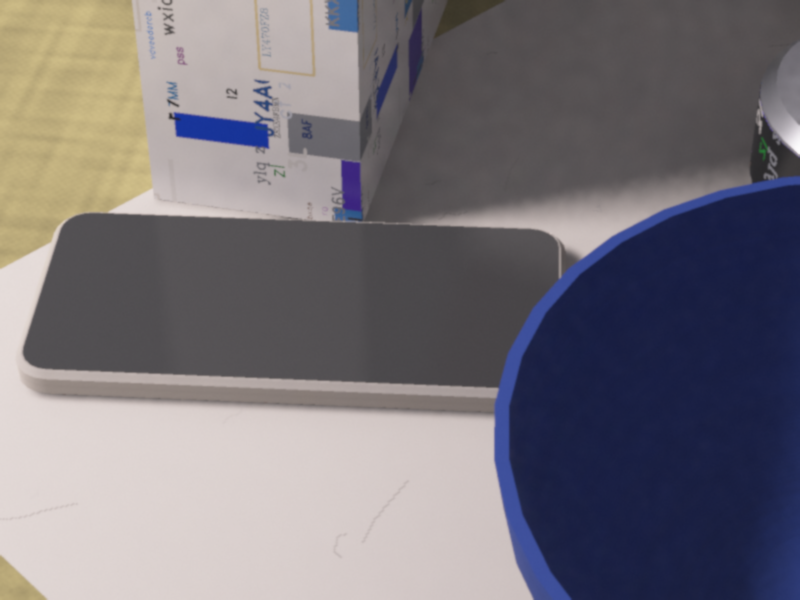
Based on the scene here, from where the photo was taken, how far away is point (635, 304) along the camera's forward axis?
443 mm

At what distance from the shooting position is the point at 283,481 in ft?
1.538

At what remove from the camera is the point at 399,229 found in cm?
53.0

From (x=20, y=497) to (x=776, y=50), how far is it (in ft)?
0.942

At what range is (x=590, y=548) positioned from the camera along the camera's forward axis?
1.382 ft

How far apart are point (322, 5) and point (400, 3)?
6.0 centimetres

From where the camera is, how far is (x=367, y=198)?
1.789ft

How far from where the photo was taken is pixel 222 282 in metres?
0.513

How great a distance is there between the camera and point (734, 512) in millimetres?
451

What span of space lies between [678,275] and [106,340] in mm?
149

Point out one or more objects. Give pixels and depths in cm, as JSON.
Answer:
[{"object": "phone", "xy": [283, 310], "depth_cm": 50.4}]

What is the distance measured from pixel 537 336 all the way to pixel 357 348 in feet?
0.299

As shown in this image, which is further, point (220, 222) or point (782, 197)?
point (220, 222)

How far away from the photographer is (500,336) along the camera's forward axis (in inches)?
19.54

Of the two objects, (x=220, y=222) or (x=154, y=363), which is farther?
(x=220, y=222)

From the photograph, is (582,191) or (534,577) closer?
(534,577)

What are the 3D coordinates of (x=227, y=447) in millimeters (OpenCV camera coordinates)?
(-43, 37, 478)

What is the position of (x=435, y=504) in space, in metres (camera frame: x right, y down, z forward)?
(0.009, 0.049, 0.463)
